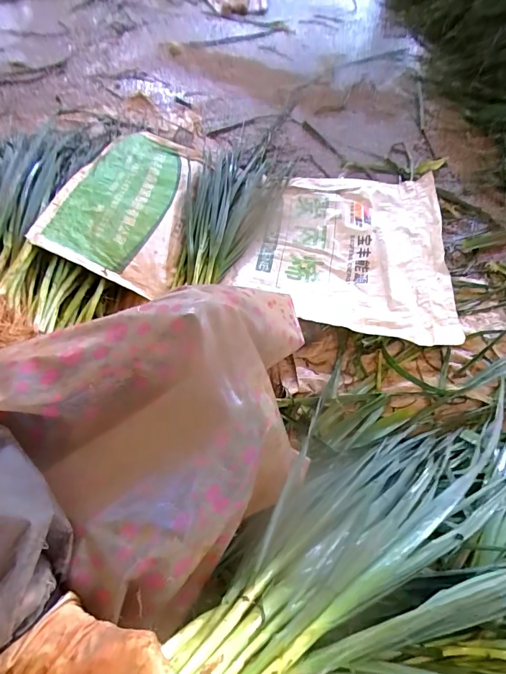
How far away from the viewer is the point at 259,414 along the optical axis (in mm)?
397

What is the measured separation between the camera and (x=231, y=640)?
317 mm

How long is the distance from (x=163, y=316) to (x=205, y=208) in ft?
2.169

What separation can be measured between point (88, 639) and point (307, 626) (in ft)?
0.555

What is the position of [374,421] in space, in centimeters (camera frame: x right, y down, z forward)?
(22.1, 15.4, 73.1)

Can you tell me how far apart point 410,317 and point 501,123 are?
2.969ft

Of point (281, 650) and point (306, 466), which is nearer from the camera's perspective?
point (281, 650)

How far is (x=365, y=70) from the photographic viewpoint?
161.0cm

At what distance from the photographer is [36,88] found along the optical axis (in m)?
1.409

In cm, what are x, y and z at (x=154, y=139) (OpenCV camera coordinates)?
(-28.3, -56.5, 114.9)

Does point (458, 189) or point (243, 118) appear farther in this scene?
point (243, 118)

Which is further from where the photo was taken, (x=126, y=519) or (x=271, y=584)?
(x=271, y=584)

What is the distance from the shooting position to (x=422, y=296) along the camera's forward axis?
883 millimetres

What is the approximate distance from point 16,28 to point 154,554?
2.520 metres

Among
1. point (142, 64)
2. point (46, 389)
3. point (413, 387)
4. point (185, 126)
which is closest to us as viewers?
point (46, 389)

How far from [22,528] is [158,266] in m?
0.652

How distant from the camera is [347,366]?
2.651ft

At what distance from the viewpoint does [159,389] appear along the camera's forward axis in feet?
1.175

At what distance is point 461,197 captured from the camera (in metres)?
1.128

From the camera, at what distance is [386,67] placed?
160.5 centimetres

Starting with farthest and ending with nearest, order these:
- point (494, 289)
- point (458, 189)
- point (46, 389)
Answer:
point (458, 189) > point (494, 289) > point (46, 389)

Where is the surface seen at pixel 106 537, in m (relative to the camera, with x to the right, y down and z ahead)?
(-0.117, 0.160, 0.319)

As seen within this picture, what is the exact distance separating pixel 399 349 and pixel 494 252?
43.1 cm
